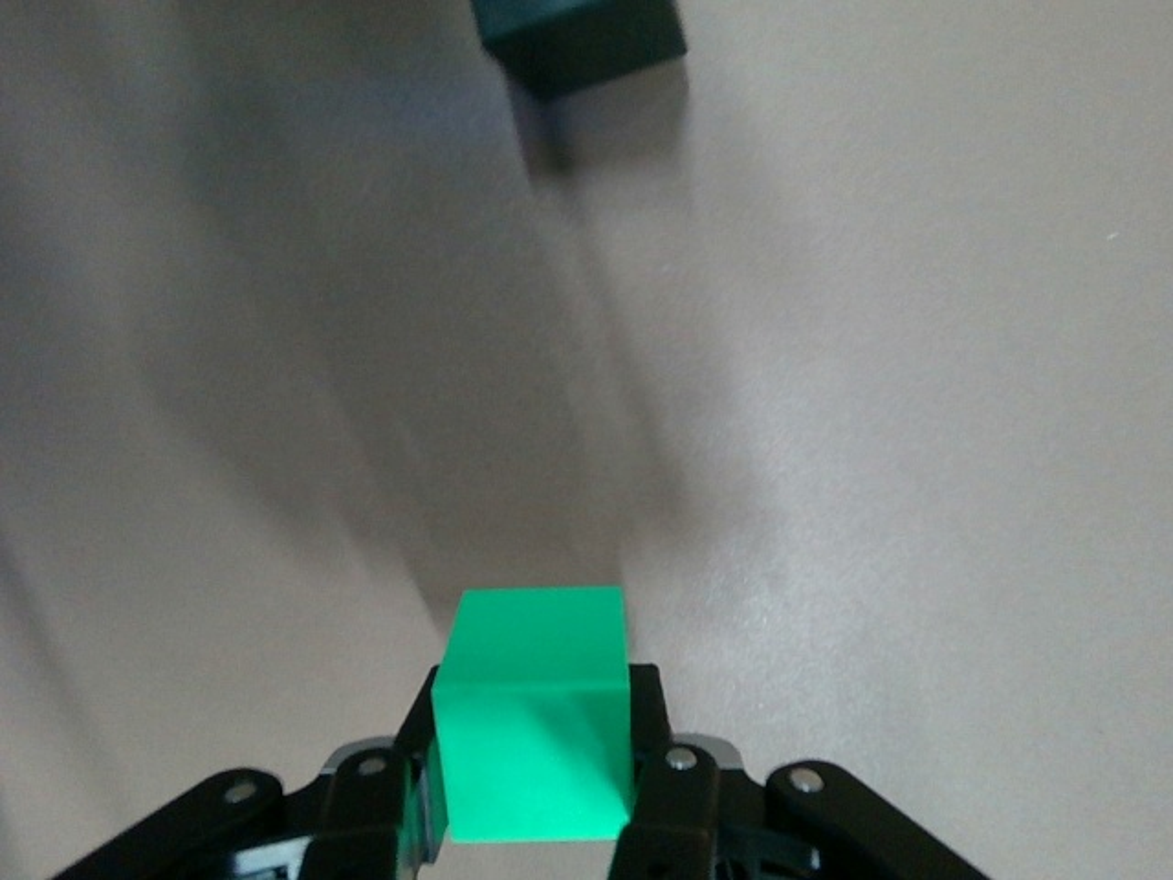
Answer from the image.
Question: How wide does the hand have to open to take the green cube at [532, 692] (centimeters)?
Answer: ~3.4 centimeters

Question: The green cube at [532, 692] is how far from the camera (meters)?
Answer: ~0.124 meters

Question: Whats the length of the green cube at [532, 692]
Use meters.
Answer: ~0.050 meters

